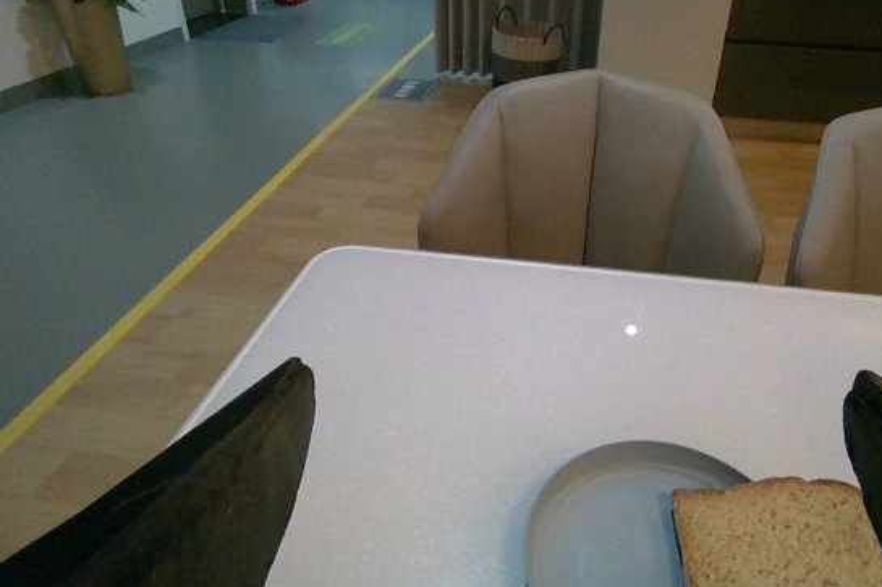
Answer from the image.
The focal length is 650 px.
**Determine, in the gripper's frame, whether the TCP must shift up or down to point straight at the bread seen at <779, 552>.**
Down

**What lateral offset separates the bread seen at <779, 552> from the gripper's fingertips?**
16.5 cm to the right

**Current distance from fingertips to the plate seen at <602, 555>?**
~40.7 cm

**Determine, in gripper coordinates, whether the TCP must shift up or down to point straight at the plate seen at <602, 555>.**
Down

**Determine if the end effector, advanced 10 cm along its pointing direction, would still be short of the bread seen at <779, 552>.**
Yes

